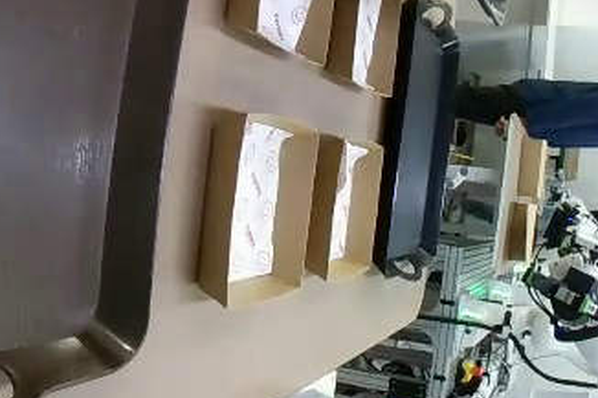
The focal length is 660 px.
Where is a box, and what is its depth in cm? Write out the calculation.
Pixel: (299, 147)
Opposite edges: (244, 305), (268, 116)
Size in the image = sqrt((268 - 244)**2 + (305 - 116)**2) = 191 px
True size ~ 15.7 cm
Depth = focal length * true size / size in the image = 660 * 15.7 / 191 = 54.3 cm
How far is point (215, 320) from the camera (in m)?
0.519
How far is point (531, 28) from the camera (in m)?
4.262
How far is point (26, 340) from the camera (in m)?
0.318
